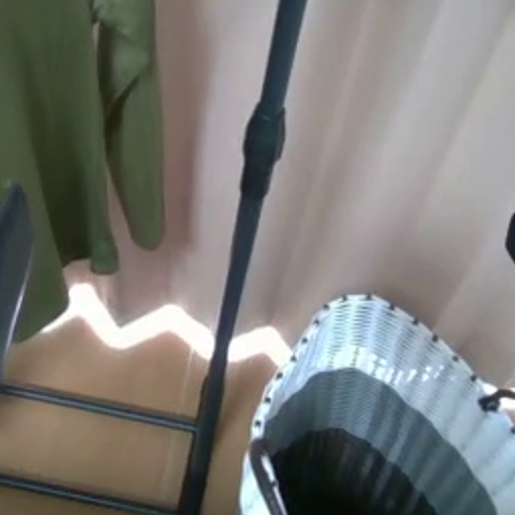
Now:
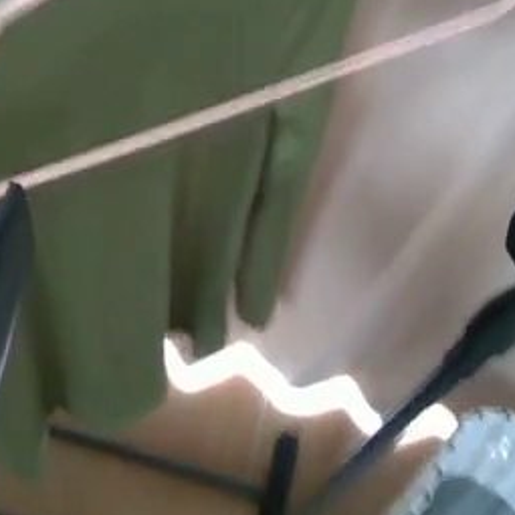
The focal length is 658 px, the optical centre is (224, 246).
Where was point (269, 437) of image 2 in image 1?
[197, 379]
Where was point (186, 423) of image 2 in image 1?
[118, 370]
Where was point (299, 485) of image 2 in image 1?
[223, 414]
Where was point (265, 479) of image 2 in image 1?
[195, 418]
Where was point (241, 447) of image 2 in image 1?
[171, 388]
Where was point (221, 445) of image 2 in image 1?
[152, 390]
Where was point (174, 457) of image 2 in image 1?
[108, 402]
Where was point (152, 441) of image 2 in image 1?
[87, 389]
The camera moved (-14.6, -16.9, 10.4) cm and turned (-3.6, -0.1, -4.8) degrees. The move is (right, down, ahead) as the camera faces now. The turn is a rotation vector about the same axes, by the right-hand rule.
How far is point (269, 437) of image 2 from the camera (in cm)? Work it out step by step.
Same point in image 1: (197, 379)
Lens distortion: small
With the camera's turn undone = (197, 379) rotated by (3.6, 0.1, 4.8) degrees = (189, 334)
Parallax in y = 334 - 437 = -103 px
Pixels from centre = 334 - 246 = 88 px
Depth = (focal length * move down - pixels from centre * move ahead) / parallax = (658 * (-16.9) - 88 * 10.4) / (-103) = (-11120.2 - 915.2) / (-103) = -12035.4 / (-103) = 116.8 cm
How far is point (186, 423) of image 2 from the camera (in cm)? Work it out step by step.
Same point in image 1: (118, 370)
Lens distortion: small
With the camera's turn undone = (118, 370) rotated by (3.6, 0.1, 4.8) degrees = (112, 319)
Parallax in y = 319 - 423 = -104 px
Pixels from centre = 319 - 246 = 73 px
Depth = (focal length * move down - pixels from centre * move ahead) / parallax = (658 * (-16.9) - 73 * 10.4) / (-104) = (-11120.2 - 759.2) / (-104) = -11879.4 / (-104) = 114.2 cm
